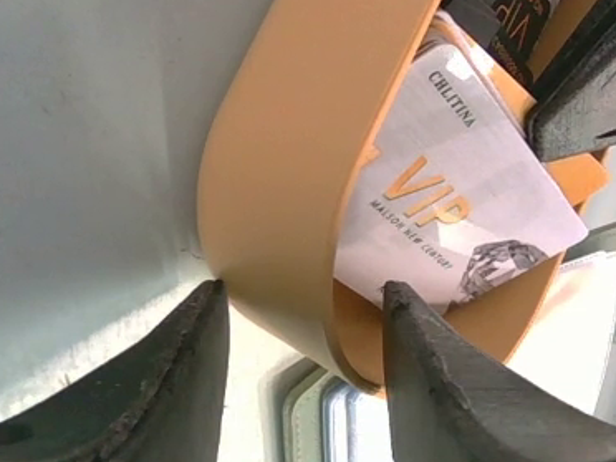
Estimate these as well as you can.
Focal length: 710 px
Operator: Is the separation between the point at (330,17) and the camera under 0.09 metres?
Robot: No.
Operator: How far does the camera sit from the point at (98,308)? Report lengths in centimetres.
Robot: 14.1 centimetres.
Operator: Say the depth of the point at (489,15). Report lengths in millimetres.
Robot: It's about 181 millimetres away.
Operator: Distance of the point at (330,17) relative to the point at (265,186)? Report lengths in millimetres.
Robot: Estimated: 33 millimetres.
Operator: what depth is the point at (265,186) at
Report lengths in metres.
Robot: Estimated at 0.130 metres.
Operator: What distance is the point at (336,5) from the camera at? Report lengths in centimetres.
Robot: About 13.0 centimetres from the camera.
